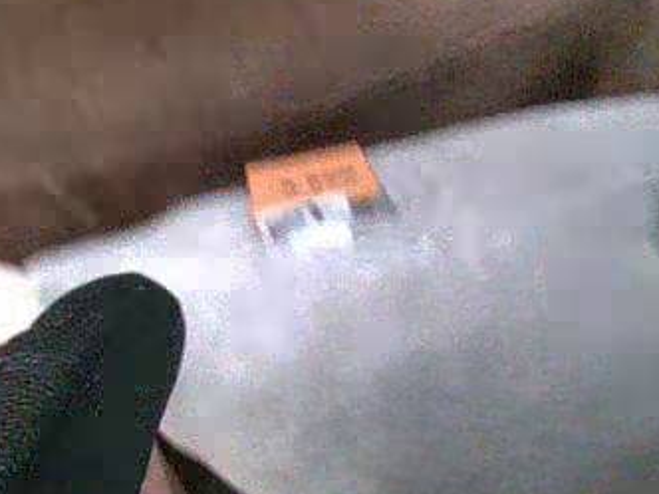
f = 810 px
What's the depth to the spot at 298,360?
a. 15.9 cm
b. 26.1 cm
b
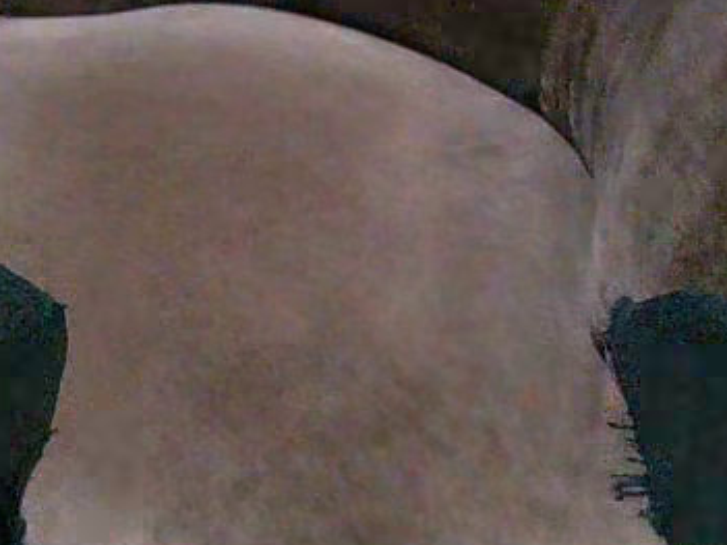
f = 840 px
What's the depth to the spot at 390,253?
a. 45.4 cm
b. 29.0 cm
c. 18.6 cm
a
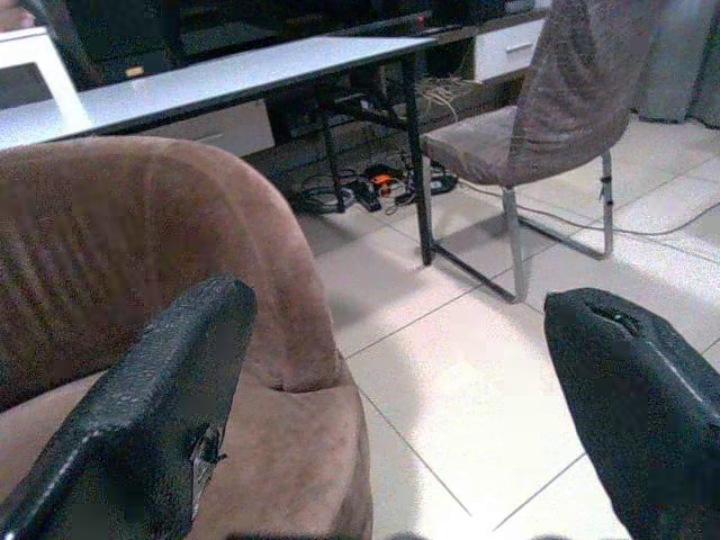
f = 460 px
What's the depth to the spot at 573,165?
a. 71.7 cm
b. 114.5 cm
b
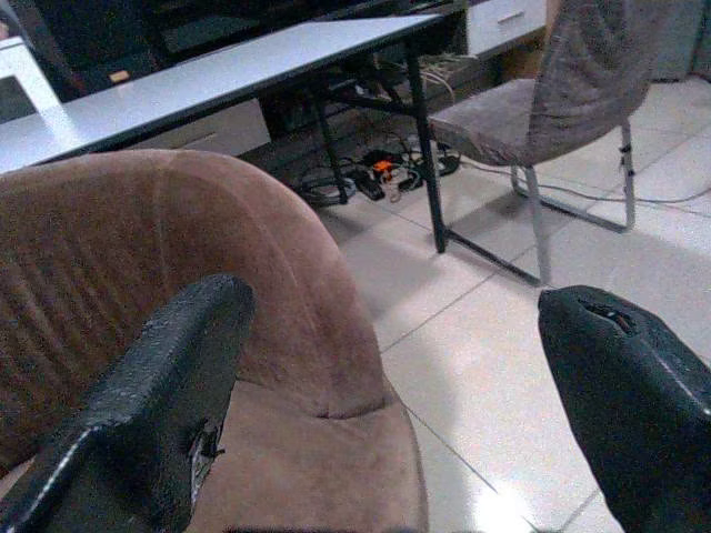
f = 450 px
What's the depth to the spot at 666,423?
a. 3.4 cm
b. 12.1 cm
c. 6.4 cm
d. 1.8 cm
c
